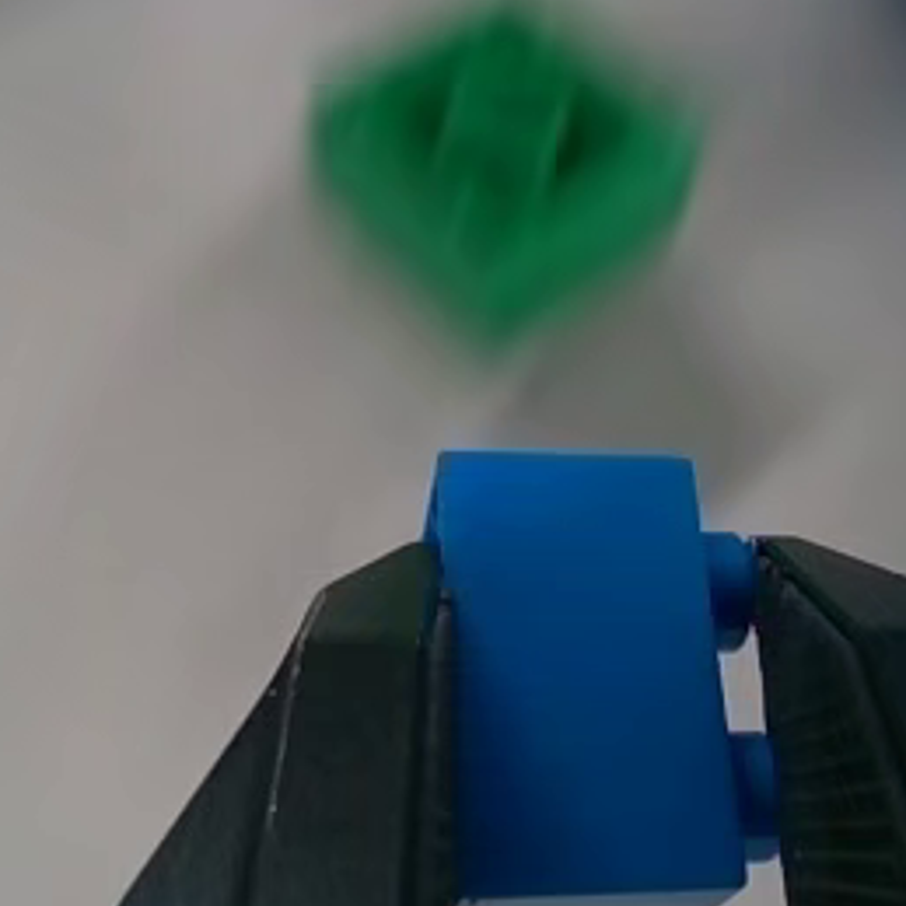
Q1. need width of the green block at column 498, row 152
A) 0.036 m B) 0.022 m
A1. A

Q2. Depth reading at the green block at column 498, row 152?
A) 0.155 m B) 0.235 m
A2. A

